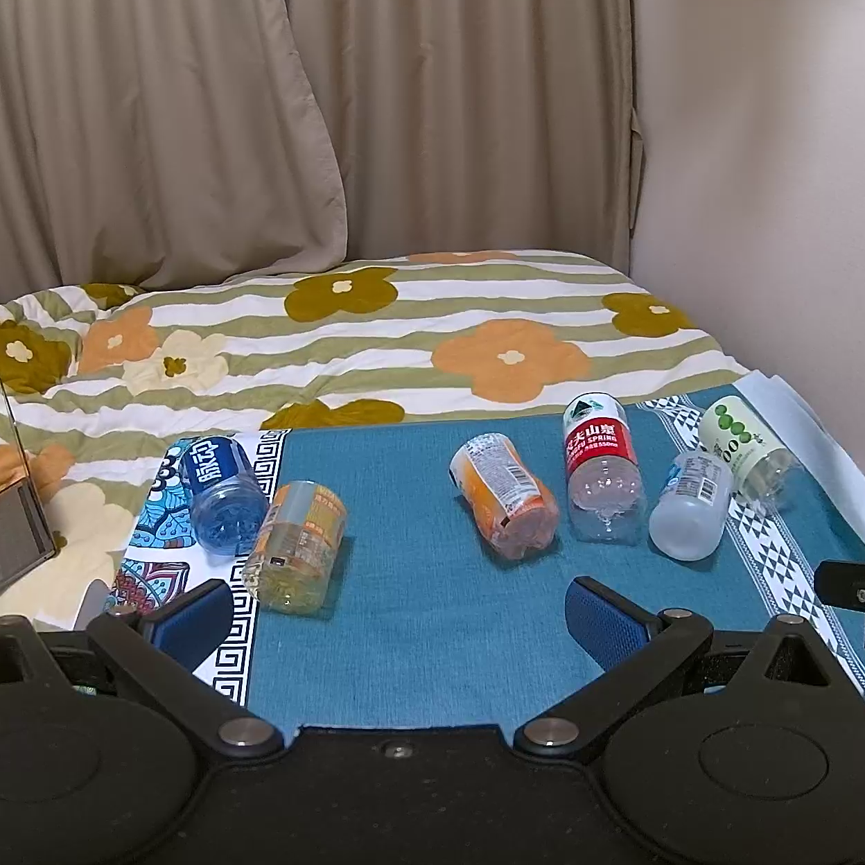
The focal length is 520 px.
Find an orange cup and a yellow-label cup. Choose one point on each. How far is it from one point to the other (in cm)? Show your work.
Orange cup: at (503, 497), depth ≈ 35.1 cm
Yellow-label cup: at (294, 556), depth ≈ 32.4 cm
Difference across the image ≈ 14.3 cm
Depth difference = 35.1 - 32.4 = 2.7 cm
Straight-line distance = sqrt(difference across the image^2 + depth difference^2) = sqrt(14.3^2 + 2.7^2) = 14.6 cm
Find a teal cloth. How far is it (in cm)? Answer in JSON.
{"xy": [424, 608], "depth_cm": 35.2}
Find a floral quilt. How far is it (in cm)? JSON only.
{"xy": [339, 330], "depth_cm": 102.4}
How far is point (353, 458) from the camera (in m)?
0.47
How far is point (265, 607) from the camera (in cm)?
35.7
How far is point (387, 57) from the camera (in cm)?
102.9
